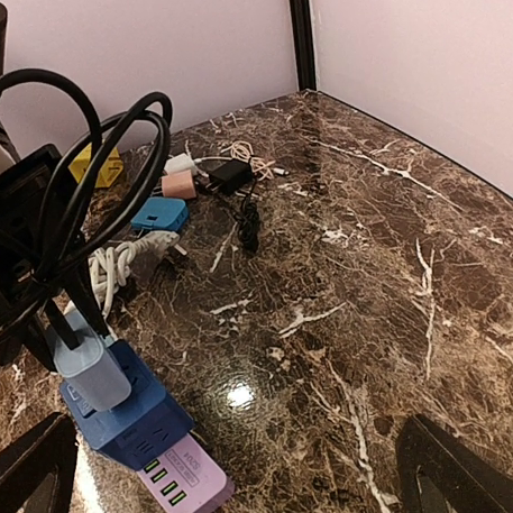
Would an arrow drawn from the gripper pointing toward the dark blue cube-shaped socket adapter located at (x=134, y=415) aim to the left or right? left
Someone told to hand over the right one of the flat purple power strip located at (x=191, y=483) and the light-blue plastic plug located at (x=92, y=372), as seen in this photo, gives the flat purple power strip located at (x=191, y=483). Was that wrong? no
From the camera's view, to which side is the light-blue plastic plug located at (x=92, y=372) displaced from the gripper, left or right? left
